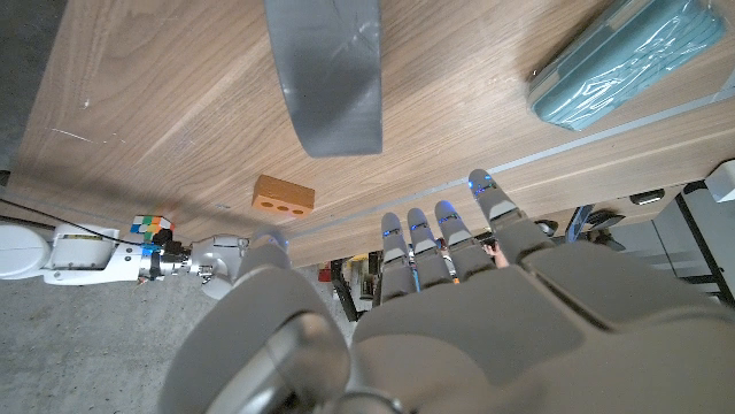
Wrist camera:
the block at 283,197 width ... 5.9 cm
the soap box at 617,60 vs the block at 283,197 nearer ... The soap box
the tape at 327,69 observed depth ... 12.4 cm
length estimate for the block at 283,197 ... 10.3 cm
